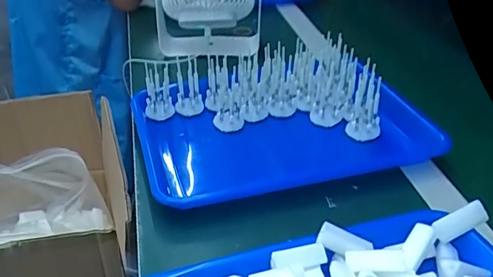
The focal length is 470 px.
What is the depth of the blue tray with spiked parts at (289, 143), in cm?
57.5
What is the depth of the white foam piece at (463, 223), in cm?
41.6
